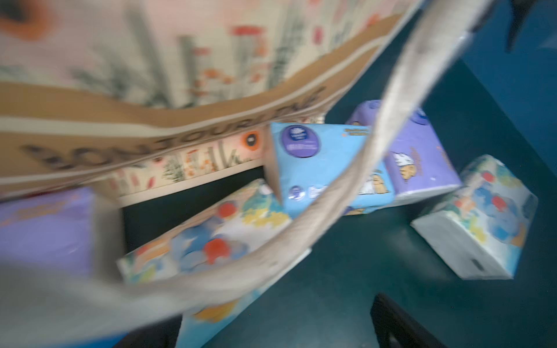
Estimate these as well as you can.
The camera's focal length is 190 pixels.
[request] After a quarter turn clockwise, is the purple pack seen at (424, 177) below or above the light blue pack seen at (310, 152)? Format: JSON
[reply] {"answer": "below"}
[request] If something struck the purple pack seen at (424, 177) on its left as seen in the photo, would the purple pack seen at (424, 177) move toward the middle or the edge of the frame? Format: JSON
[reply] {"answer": "the edge"}
